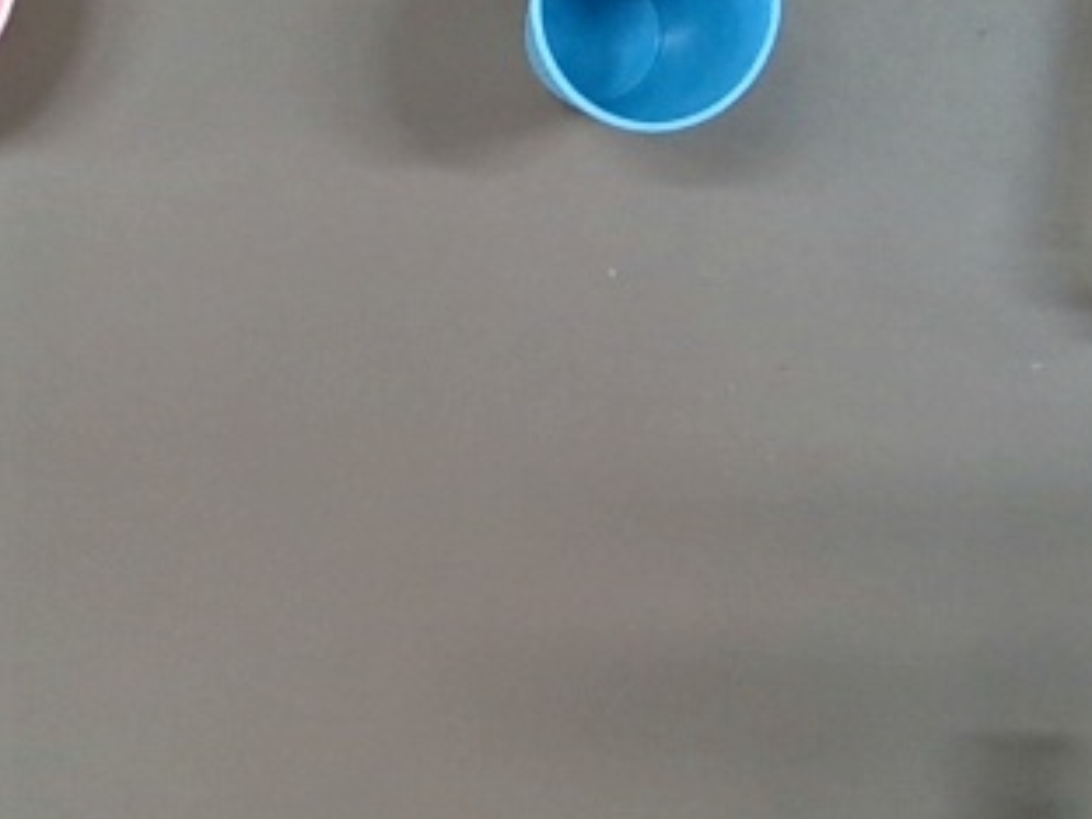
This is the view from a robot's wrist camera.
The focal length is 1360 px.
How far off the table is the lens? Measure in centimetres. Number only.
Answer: 56.6
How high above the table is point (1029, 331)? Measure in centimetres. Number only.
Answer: 0.0
